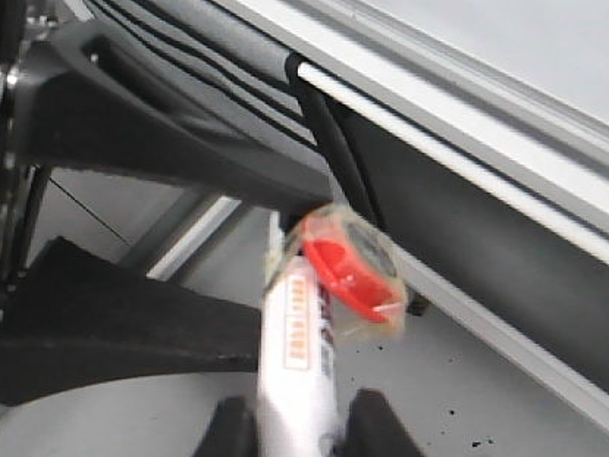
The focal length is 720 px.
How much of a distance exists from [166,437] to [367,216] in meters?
0.67

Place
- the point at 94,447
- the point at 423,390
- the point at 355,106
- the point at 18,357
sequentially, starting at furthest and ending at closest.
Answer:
the point at 94,447 → the point at 423,390 → the point at 355,106 → the point at 18,357

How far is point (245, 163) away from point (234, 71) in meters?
0.42

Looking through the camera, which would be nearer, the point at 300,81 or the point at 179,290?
the point at 179,290

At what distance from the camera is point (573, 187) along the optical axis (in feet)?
1.03

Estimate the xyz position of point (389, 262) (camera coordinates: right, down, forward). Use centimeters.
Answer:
(1.9, 0.8, 16.0)

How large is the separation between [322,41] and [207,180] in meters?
0.26

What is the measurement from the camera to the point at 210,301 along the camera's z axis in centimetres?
19.2

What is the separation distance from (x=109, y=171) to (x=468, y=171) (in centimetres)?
27.3

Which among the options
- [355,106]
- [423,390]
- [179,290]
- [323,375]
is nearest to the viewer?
[323,375]

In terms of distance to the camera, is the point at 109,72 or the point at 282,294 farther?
the point at 109,72

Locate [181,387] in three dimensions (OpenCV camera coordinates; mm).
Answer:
(-207, 266, 1196)

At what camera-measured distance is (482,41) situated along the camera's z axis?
28.5cm

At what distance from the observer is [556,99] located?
0.28m

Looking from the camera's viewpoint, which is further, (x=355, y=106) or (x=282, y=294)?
(x=355, y=106)

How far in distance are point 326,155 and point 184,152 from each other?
0.41 m

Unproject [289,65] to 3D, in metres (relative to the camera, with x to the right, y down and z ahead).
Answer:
(-0.010, -0.107, 0.479)

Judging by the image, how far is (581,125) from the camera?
0.900 feet

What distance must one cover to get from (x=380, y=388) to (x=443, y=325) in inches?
5.41

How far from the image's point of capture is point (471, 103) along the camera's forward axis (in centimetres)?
35.0

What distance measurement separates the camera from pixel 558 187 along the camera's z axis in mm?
319

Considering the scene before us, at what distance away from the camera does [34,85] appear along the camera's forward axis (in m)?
0.14

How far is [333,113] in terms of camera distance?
0.54 metres
